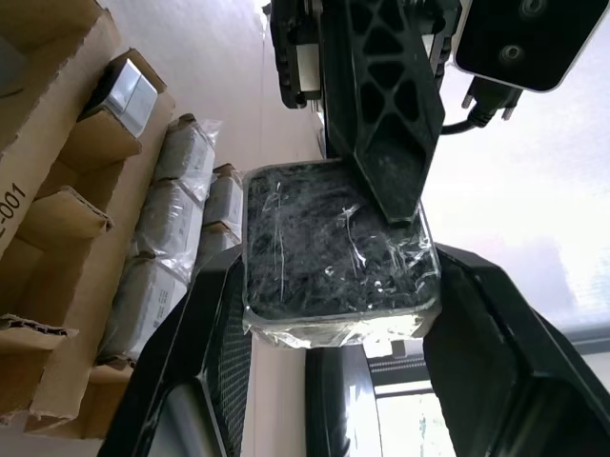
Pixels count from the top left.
the spot at pixel (x=188, y=144) distance from lens: 21.6 cm
the spot at pixel (x=336, y=308) distance from lens: 7.6 cm
the spot at pixel (x=71, y=80) distance from lens: 16.0 cm
the spot at pixel (x=83, y=173) distance from lens: 18.6 cm
the spot at pixel (x=90, y=213) distance from lens: 15.0 cm
the spot at pixel (x=94, y=326) distance from lens: 14.4 cm
